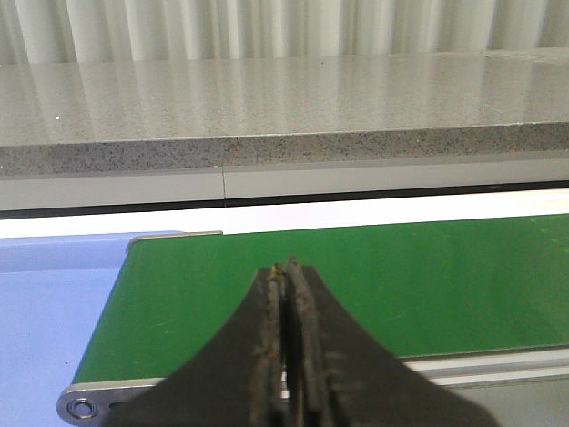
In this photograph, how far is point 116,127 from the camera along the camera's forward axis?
1.861ft

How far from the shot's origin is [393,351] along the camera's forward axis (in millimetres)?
259

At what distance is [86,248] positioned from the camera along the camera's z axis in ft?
1.46

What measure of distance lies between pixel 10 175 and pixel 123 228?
14.9 centimetres

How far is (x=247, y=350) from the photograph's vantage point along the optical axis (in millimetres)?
79

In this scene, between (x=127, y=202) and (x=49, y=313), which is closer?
(x=49, y=313)

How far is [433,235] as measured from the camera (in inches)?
14.50

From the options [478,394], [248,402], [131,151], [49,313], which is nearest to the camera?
[248,402]

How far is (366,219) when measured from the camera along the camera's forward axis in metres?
0.52

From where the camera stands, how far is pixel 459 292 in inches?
12.00

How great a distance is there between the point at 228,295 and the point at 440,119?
1.287ft

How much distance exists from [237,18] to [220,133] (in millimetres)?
558

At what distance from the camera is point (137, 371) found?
25.2 cm

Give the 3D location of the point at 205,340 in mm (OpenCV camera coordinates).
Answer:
(-48, 76, 272)

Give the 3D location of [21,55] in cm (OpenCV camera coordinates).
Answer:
(-59.5, -35.8, 100.1)

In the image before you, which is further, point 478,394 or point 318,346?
point 478,394

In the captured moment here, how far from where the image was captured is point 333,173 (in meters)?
0.57

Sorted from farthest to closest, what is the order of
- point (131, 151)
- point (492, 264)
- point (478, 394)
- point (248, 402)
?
point (131, 151)
point (492, 264)
point (478, 394)
point (248, 402)

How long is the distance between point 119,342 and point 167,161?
30.2 centimetres

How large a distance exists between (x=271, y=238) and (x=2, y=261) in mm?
277

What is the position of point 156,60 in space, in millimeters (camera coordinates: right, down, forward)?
(-293, -350, 1010)

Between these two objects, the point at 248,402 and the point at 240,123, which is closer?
the point at 248,402

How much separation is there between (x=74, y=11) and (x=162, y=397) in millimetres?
1086
